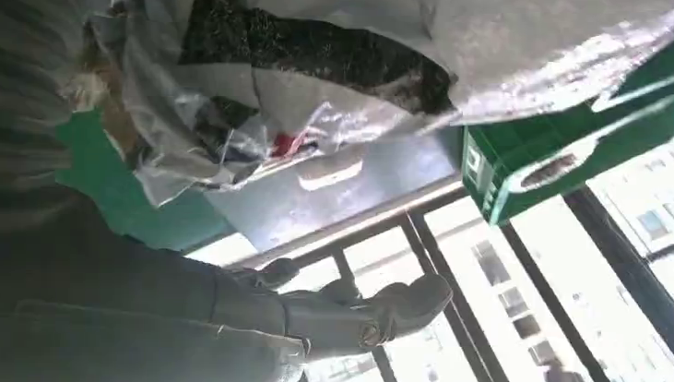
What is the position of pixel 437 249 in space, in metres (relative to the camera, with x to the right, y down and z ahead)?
(0.711, 0.413, 2.814)

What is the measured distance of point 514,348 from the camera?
249.5 centimetres

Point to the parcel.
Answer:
(367, 37)

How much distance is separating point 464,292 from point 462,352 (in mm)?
380

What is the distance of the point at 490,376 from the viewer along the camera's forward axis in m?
2.443

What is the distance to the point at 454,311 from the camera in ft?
8.670

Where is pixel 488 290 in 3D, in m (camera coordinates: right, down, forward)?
(1.020, 0.668, 2.674)

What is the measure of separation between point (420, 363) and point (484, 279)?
704mm

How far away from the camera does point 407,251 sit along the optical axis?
2.873m

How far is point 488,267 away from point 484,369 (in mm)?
660

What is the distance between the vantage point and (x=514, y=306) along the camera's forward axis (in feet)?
8.541

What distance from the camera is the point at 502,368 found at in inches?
96.61

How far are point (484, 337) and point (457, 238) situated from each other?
67.7cm

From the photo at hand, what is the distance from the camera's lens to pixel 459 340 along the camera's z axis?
2.571 m

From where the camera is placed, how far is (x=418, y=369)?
8.373 ft
